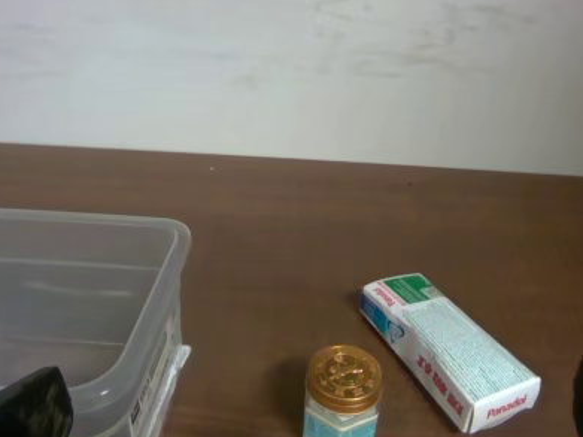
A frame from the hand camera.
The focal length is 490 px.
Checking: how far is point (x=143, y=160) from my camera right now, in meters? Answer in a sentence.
The depth of point (x=143, y=160) is 0.606 m.
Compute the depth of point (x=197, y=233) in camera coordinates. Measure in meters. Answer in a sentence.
Point (x=197, y=233) appears at a camera distance of 0.465 m.
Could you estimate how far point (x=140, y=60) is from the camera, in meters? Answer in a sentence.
From where the picture was taken, point (x=140, y=60) is about 0.574 m away.
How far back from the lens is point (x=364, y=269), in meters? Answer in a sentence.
The depth of point (x=364, y=269) is 0.423 m.
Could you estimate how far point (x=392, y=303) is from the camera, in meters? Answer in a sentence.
The distance from the camera to point (x=392, y=303) is 0.336 m.
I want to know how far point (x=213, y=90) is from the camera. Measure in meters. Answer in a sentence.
Seen from the camera, point (x=213, y=90) lies at a depth of 0.588 m.
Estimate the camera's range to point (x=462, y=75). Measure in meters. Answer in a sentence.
The z-distance from the camera to point (x=462, y=75) is 0.560 m.
